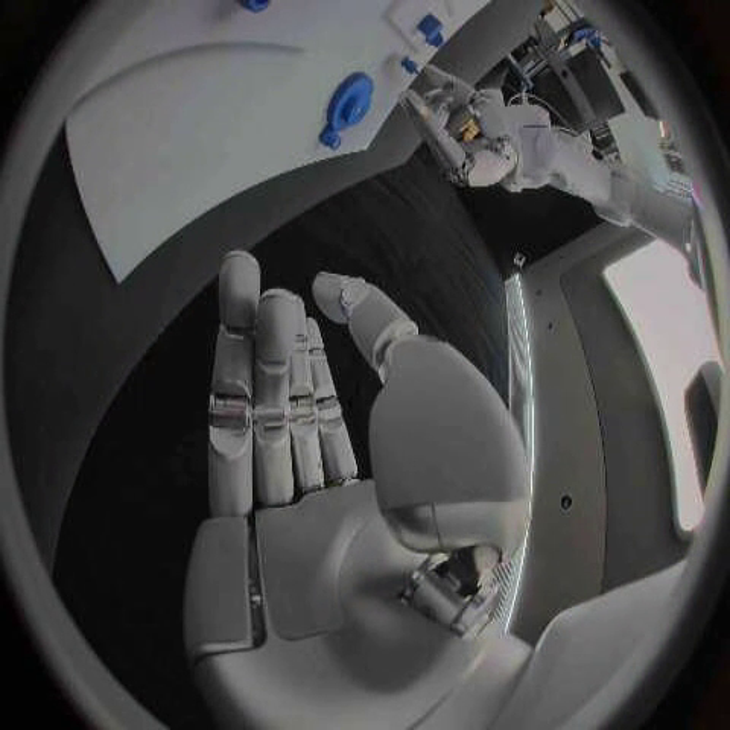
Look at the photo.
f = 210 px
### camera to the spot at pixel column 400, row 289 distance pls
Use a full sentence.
From the viewpoint of this photo, the spot at pixel column 400, row 289 is 1052 millimeters away.

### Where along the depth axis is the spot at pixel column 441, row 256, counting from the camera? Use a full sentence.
From where the picture was taken, the spot at pixel column 441, row 256 is about 1433 millimeters away.

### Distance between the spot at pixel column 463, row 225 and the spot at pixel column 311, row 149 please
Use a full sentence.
Between the spot at pixel column 463, row 225 and the spot at pixel column 311, row 149, the distance is 2361 millimeters.

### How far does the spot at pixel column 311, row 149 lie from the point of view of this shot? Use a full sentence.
Along the camera's viewing axis, the spot at pixel column 311, row 149 is 188 millimeters out.

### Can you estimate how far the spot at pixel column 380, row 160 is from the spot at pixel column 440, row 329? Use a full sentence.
The estimated distance from the spot at pixel column 380, row 160 to the spot at pixel column 440, row 329 is 933 millimeters.

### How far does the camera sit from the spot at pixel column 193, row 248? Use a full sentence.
Looking through the camera, the spot at pixel column 193, row 248 is about 155 millimeters away.

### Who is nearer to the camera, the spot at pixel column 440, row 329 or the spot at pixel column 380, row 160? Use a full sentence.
Comparing the spot at pixel column 440, row 329 and the spot at pixel column 380, row 160, the smaller distance from the camera belongs to the spot at pixel column 380, row 160.

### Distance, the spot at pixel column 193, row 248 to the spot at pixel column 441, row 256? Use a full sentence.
The real-world distance between the spot at pixel column 193, row 248 and the spot at pixel column 441, row 256 is approximately 1620 millimeters.

